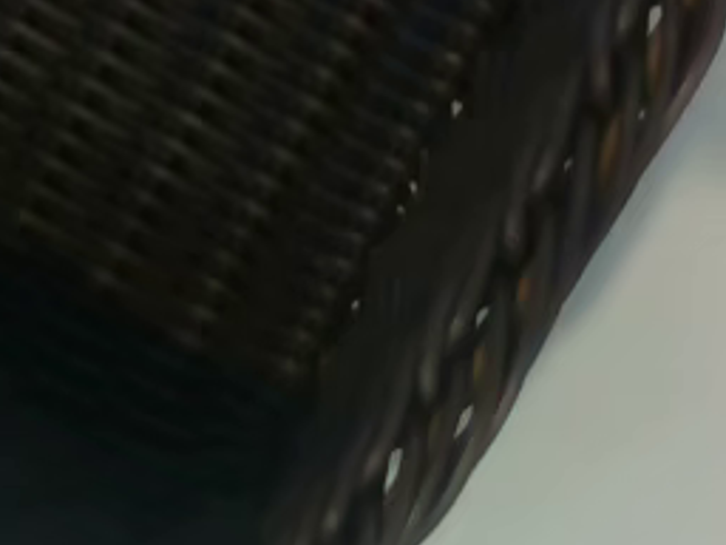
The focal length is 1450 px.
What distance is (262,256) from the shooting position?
31.0 centimetres

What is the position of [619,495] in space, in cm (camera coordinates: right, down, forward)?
(5.3, 4.7, 31.1)

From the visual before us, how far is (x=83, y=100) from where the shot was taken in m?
0.315

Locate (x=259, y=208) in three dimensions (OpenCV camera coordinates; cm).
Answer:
(-2.2, -1.4, 31.2)

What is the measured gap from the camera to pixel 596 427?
0.313 meters

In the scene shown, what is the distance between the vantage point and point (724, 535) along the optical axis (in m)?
0.309

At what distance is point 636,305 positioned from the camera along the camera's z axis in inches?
12.41

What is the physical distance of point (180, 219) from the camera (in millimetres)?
312

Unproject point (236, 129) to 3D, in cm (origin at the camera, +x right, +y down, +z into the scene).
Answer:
(-2.7, -3.1, 31.3)

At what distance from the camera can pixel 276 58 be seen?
316mm

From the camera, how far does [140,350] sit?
12.11 inches

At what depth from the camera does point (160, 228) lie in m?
0.312
